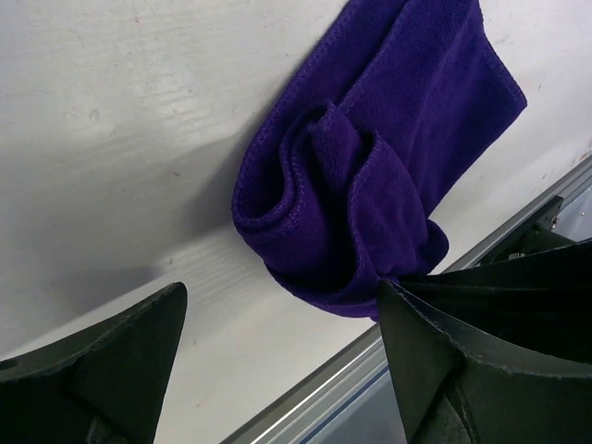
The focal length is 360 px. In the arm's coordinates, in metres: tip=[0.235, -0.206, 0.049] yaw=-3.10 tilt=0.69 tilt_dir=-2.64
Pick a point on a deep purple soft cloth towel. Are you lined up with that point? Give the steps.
Deep purple soft cloth towel: at (403, 92)
Going straight down, the gripper lands at: (269, 272)
Offset right in the picture ≈ 0.096 m
Offset up in the picture ≈ 0.060 m
Picture right, in the arm's axes = (cos(yaw), sin(yaw)) = (cos(-3.10), sin(-3.10)) = (-0.999, -0.042)
Picture up, in the arm's axes = (-sin(yaw), cos(yaw)) = (0.042, -0.999)
Move = offset right × picture right + offset up × picture up = 0.096 × (-0.999, -0.042) + 0.060 × (0.042, -0.999) = (-0.093, -0.064) m
Target = tip + move = (0.235, -0.206) + (-0.093, -0.064) = (0.142, -0.270) m
Distance to move = √((-0.093)² + (-0.064)²) = 0.113 m
Lined up (within 0.02 m)? 0.113 ≥ 0.02, so no
